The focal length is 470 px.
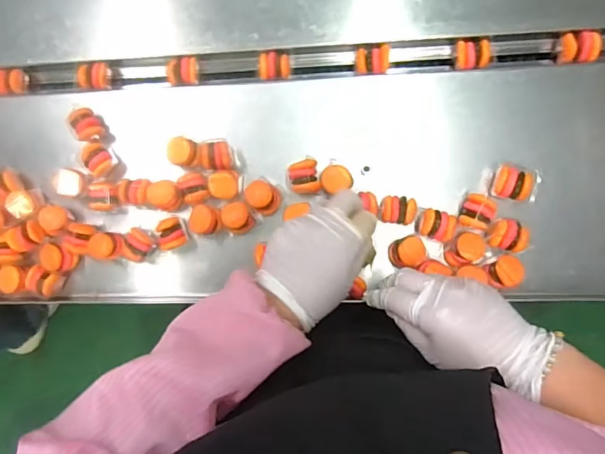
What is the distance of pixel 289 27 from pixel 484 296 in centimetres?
33.1

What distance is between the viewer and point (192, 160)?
1.545ft

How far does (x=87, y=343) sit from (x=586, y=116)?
1.269 meters

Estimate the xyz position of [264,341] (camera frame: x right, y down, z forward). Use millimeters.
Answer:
(-28, 84, 340)

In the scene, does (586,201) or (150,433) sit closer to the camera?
(150,433)

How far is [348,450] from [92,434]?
0.192 metres

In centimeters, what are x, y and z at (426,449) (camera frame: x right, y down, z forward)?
(6.4, 11.6, 24.8)

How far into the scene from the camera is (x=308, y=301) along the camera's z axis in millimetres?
378

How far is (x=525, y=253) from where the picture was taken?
48.5cm

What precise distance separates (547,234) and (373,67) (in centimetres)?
24.1

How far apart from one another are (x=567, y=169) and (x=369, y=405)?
333 mm

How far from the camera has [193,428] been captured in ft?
1.101

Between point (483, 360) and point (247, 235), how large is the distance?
0.830 feet

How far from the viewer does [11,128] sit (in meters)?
0.518

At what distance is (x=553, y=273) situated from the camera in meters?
0.481

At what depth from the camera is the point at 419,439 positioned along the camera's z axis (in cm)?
25.6

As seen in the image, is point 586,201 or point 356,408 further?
point 586,201

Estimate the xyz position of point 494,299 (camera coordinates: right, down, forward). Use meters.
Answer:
(0.152, 0.058, 0.385)

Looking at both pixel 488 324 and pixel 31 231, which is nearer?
pixel 488 324

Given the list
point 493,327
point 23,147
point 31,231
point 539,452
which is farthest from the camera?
point 23,147

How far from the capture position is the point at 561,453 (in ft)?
0.775

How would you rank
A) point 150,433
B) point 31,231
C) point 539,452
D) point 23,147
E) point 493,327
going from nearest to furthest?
1. point 539,452
2. point 150,433
3. point 493,327
4. point 31,231
5. point 23,147

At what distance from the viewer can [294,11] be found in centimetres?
49.6
